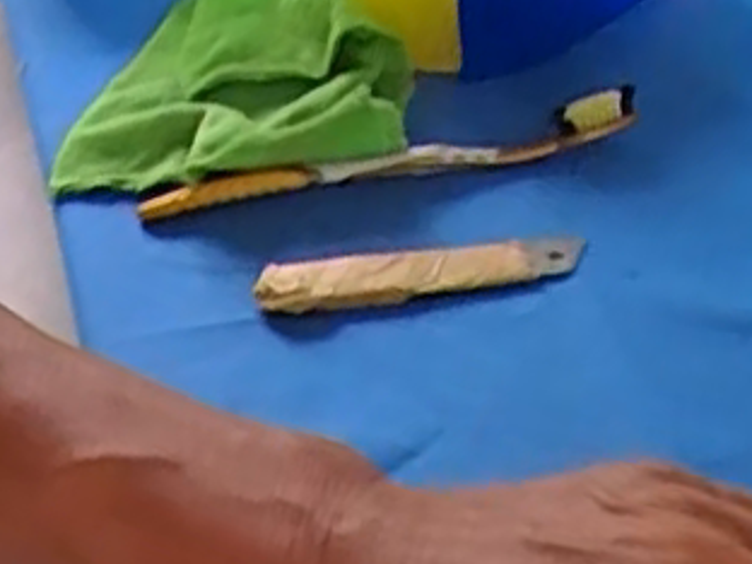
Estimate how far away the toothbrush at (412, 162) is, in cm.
51.6
